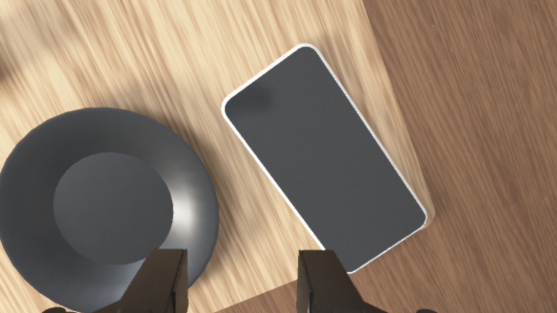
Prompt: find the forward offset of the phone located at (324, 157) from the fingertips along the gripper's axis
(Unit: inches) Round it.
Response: The phone located at (324, 157): 8 inches.

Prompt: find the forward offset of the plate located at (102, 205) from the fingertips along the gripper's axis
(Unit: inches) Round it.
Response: The plate located at (102, 205): 8 inches.

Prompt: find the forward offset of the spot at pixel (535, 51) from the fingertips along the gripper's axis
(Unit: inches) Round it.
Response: The spot at pixel (535, 51): 8 inches.

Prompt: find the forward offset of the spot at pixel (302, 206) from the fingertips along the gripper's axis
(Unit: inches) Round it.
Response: The spot at pixel (302, 206): 8 inches.

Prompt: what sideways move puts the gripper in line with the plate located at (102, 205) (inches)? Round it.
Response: Roughly 4 inches to the left.

